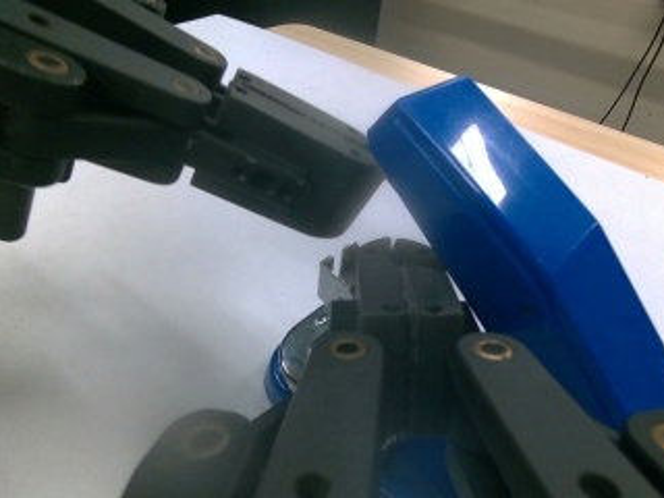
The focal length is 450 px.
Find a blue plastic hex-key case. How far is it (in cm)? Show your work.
Location: (517, 239)
Edge pixels: (473, 307), (599, 225)
Size in the image = √((599 − 473)² + (307 − 225)²) = 150 px
Real size ≈ 2.8 cm
Depth = focal length × real size / size in the image = 450 × 2.8 / 150 = 8.4 cm
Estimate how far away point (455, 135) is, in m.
0.086
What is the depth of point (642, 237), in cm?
20.9
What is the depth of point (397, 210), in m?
0.216
